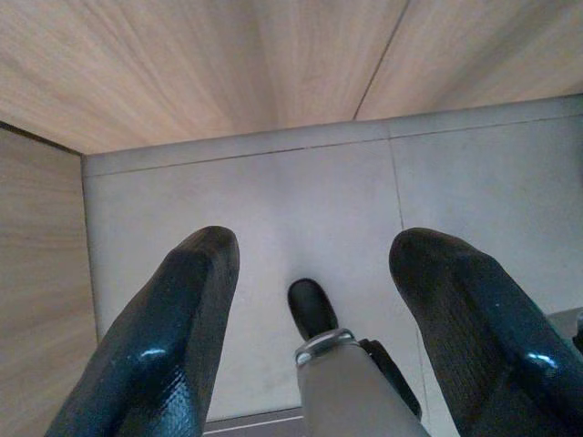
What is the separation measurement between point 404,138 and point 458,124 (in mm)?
103

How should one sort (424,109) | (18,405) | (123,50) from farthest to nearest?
(424,109) > (18,405) > (123,50)

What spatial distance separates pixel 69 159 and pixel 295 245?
1.373 feet

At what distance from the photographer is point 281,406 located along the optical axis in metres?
0.632

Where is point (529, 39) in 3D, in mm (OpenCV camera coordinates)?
(269, -201, 417)

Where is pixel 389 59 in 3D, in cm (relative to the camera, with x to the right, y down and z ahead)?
(11.1, -18.1, 42.4)

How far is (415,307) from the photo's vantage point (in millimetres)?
92

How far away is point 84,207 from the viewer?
0.661m

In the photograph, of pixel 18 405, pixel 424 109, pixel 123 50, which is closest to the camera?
pixel 123 50

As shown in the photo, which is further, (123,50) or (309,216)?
(309,216)

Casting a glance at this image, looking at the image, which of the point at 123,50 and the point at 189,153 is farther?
the point at 189,153

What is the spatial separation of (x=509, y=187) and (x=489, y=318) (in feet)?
2.320

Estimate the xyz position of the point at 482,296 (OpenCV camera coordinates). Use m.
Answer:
(0.033, 0.014, 0.065)

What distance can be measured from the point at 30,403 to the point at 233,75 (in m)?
0.478

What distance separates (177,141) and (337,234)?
326 mm

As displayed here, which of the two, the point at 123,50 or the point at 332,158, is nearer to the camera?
the point at 123,50

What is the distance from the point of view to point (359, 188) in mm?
666

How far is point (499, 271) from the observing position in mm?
70

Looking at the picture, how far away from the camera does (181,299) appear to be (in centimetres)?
6.3

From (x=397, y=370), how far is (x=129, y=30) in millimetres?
362

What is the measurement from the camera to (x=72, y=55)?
33.2 cm

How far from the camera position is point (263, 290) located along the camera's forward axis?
65.2 centimetres

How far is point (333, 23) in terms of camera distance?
33.6 cm
